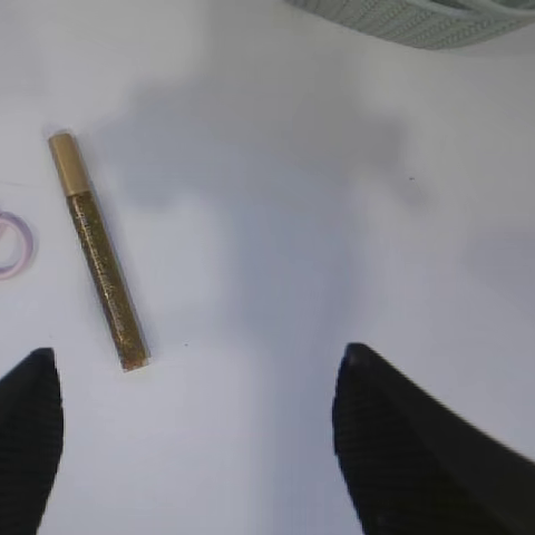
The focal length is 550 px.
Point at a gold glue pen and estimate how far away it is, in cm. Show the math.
Location: (84, 211)
Edges: (58, 134), (137, 366)
Size in the image = √((137 - 58)² + (366 - 134)²) = 245 px
True size ≈ 12.8 cm
Distance = focal length · true size / size in the image = 550 · 12.8 / 245 = 28.7 cm
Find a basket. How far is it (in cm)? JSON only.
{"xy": [430, 25], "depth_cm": 24.0}
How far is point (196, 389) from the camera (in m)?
0.30
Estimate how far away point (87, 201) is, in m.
0.28
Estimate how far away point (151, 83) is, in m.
0.29
